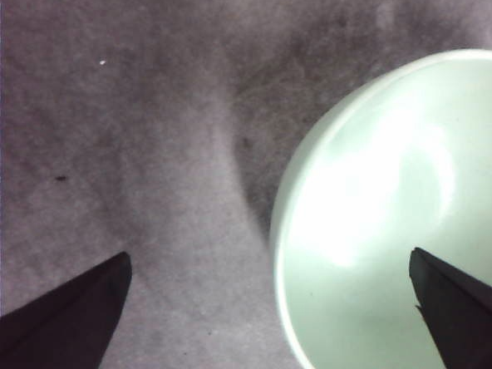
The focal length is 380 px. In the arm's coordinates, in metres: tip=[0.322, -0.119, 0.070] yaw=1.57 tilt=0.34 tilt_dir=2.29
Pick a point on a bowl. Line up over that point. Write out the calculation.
Bowl: pixel (407, 211)
Going straight down, the gripper lands at: (275, 260)
Error right in the picture ≈ 0.079 m
Error up in the picture ≈ 0.001 m
Picture right, in the arm's axes = (cos(yaw), sin(yaw)) = (cos(1.57), sin(1.57)) = (0.001, 1.000)
Picture up, in the arm's axes = (-sin(yaw), cos(yaw)) = (-1.000, 0.001)
Move = error right · picture right + error up · picture up = 0.079 · (0.001, 1.000) + 0.001 · (-1.000, 0.001) = (-0.001, 0.079) m
Goal = tip + move = (0.322, -0.119) + (-0.001, 0.079) = (0.321, -0.040) m
Length of the move = √((-0.001)² + 0.079²) = 0.079 m
Lined up before moving (within 0.02 m)? 0.079 ≥ 0.02, so no
